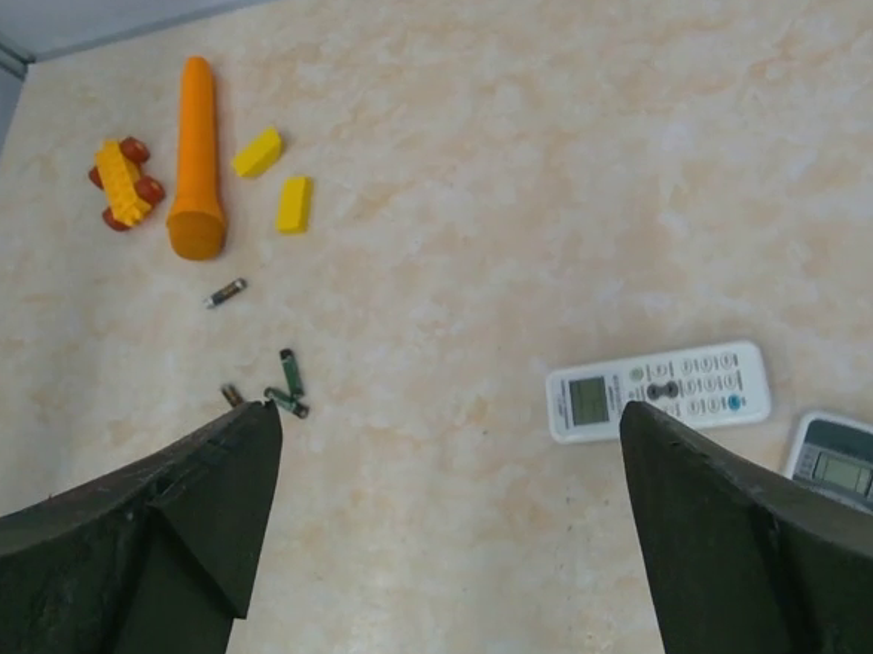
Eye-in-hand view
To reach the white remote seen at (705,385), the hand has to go right.
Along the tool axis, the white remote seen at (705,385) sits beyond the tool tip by 13.7 cm.
